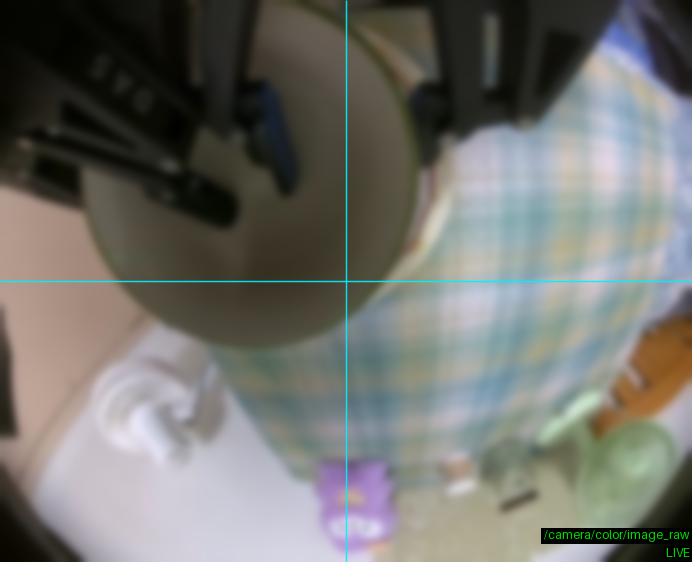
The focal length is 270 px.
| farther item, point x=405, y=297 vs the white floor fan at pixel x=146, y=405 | The white floor fan at pixel x=146, y=405 |
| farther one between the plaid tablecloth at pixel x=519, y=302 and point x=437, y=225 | The plaid tablecloth at pixel x=519, y=302 |
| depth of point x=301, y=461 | 38 centimetres |
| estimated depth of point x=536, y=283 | 21 centimetres |
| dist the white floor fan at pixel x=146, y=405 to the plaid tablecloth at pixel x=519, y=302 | 70 centimetres |
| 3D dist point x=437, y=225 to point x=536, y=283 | 15 centimetres |
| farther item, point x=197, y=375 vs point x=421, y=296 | Point x=197, y=375 |
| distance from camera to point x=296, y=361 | 26 centimetres |
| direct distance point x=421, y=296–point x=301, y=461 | 39 centimetres |
